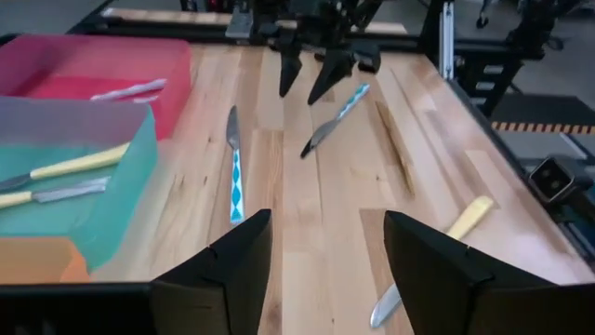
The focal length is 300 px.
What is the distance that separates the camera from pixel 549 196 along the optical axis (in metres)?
0.35

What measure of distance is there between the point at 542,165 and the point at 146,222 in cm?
46.4

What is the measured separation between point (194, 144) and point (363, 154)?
22.8cm

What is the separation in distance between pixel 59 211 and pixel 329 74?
0.35 metres

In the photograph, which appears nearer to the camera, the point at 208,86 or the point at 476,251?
the point at 476,251

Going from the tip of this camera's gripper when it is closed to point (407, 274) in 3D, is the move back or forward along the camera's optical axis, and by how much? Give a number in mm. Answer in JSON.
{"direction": "back", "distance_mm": 23}

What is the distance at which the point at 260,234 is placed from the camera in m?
0.09

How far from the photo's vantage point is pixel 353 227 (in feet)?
1.07

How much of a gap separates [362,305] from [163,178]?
261mm

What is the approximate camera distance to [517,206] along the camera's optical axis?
0.36 metres

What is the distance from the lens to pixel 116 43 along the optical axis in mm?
472

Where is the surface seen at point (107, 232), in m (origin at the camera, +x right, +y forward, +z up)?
(-0.170, 0.263, -0.054)

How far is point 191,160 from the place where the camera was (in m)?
0.38

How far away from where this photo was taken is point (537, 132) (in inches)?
77.23

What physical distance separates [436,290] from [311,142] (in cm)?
35.7

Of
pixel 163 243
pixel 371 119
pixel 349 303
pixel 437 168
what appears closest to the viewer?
pixel 349 303

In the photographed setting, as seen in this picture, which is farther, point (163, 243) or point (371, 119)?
point (371, 119)

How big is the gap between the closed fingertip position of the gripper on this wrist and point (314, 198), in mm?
242

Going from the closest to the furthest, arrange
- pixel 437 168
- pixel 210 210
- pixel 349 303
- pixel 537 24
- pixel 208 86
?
1. pixel 349 303
2. pixel 210 210
3. pixel 437 168
4. pixel 208 86
5. pixel 537 24

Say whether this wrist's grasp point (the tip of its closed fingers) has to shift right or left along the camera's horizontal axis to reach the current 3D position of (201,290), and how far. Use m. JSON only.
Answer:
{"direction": "left", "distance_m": 0.026}

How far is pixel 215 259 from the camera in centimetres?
6.8

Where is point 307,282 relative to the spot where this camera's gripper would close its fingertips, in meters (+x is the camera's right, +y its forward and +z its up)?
(-0.004, 0.169, -0.085)

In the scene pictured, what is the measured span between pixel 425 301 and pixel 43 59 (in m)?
0.64

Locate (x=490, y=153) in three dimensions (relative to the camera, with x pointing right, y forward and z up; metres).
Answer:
(0.277, 0.436, 0.025)

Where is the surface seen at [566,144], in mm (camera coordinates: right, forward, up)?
(1682, 1884, 162)

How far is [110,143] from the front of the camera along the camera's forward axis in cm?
38.0

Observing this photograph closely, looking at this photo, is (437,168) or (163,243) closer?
(163,243)
